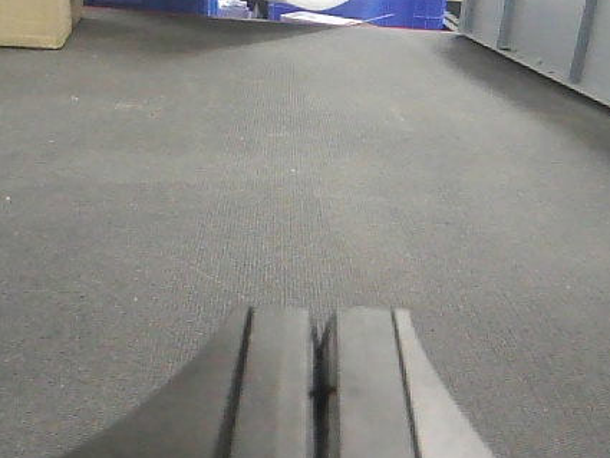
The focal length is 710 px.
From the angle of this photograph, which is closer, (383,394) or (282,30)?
(383,394)

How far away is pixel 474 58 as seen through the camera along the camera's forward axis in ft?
3.485

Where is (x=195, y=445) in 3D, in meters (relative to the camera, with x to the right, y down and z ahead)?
(-0.011, 0.022, 0.073)

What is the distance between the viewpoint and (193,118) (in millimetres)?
704

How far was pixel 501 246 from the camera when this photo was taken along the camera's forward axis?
19.36 inches

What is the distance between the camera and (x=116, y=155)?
23.34 inches

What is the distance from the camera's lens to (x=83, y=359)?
341mm

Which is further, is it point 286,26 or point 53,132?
point 286,26

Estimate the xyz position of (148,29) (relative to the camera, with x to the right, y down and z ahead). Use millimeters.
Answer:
(-239, -305, 1081)

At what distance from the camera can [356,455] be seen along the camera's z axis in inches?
3.00

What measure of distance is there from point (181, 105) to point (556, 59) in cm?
51.3

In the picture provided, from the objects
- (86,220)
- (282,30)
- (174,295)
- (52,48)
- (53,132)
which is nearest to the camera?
(174,295)

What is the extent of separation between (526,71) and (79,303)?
79.7 cm

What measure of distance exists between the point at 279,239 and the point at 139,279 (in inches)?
4.04

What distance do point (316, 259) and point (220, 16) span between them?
0.883m

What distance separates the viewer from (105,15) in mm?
1169

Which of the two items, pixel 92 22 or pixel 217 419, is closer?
pixel 217 419

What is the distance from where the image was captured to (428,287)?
431 mm

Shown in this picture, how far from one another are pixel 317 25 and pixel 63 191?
800 millimetres

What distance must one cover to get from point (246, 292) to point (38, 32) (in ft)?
2.166

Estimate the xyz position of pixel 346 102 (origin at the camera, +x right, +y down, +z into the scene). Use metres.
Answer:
(0.047, -0.144, 0.806)

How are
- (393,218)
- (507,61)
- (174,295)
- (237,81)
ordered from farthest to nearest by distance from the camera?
(507,61) → (237,81) → (393,218) → (174,295)

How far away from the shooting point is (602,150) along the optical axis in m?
0.703
